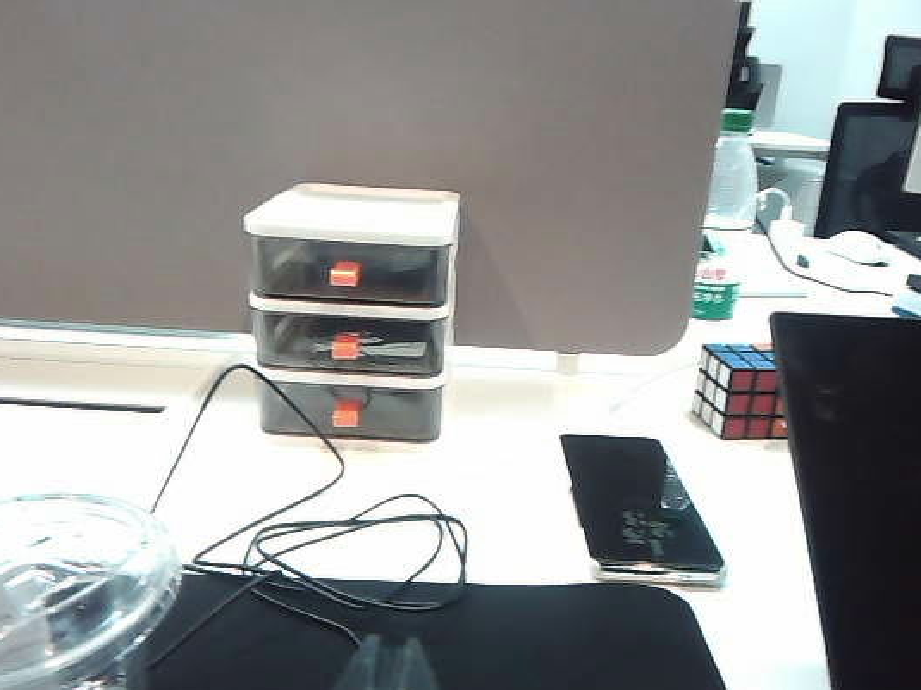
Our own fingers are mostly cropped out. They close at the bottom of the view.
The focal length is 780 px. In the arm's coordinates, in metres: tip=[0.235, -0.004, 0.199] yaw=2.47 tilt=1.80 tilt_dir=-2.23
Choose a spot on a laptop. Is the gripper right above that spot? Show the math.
Laptop: pixel (896, 400)
Where the gripper would land: below the image
Offset right in the image ≈ 0.195 m
Offset up in the image ≈ 0.247 m
Image right, in the arm's axes = (cos(yaw), sin(yaw)) = (cos(2.47), sin(2.47)) = (-0.783, 0.622)
Image up, in the arm's axes = (-sin(yaw), cos(yaw)) = (-0.622, -0.783)
Move = offset right * image right + offset up * image up = 0.195 * (-0.783, 0.622) + 0.247 * (-0.622, -0.783) = (-0.306, -0.072) m
New position = tip + move = (0.235, -0.004) + (-0.306, -0.072) = (-0.071, -0.076) m
Length of the move = sqrt((-0.306)^2 + (-0.072)^2) = 0.314 m
Lined up (within 0.02 m)? 0.314 >= 0.02, so no
